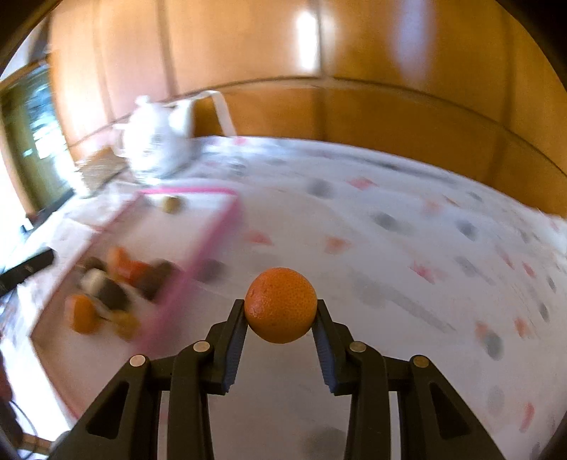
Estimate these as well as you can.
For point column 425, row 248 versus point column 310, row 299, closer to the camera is point column 310, row 299.
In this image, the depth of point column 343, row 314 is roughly 171 millimeters.
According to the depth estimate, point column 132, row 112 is 491 millimeters from the camera.
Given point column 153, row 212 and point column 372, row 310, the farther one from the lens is point column 153, row 212.
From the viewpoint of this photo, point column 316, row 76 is 313 millimeters away.
